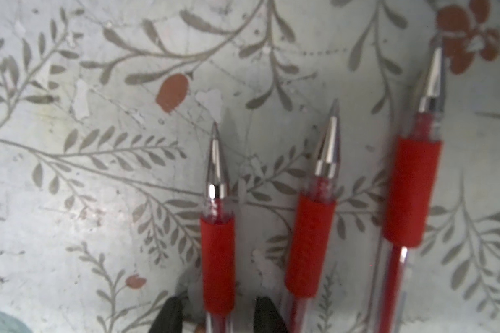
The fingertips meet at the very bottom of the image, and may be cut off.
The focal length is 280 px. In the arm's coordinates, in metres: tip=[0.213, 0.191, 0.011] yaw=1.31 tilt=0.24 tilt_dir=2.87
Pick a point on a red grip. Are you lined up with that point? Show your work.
Red grip: at (417, 154)
Going straight down, the gripper lands at: (223, 315)
Error right in the image ≈ 0.052 m
Error up in the image ≈ 0.054 m
Image right, in the arm's axes = (cos(yaw), sin(yaw)) = (cos(1.31), sin(1.31)) = (0.258, 0.966)
Image up, in the arm's axes = (-sin(yaw), cos(yaw)) = (-0.966, 0.258)
Move = error right × image right + error up × image up = 0.052 × (0.258, 0.966) + 0.054 × (-0.966, 0.258) = (-0.039, 0.064) m
Target = tip + move = (0.213, 0.191) + (-0.039, 0.064) = (0.174, 0.255) m
Length of the move = √((-0.039)² + 0.064²) = 0.075 m
Lined up (within 0.02 m)? 0.075 ≥ 0.02, so no
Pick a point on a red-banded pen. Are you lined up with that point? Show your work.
Red-banded pen: at (317, 198)
Going straight down, the gripper lands at: (223, 315)
Error right in the image ≈ 0.027 m
Error up in the image ≈ 0.041 m
Image right, in the arm's axes = (cos(yaw), sin(yaw)) = (cos(1.31), sin(1.31)) = (0.258, 0.966)
Image up, in the arm's axes = (-sin(yaw), cos(yaw)) = (-0.966, 0.258)
Move = error right × image right + error up × image up = 0.027 × (0.258, 0.966) + 0.041 × (-0.966, 0.258) = (-0.033, 0.037) m
Target = tip + move = (0.213, 0.191) + (-0.033, 0.037) = (0.180, 0.228) m
Length of the move = √((-0.033)² + 0.037²) = 0.050 m
Lined up (within 0.02 m)? 0.050 ≥ 0.02, so no
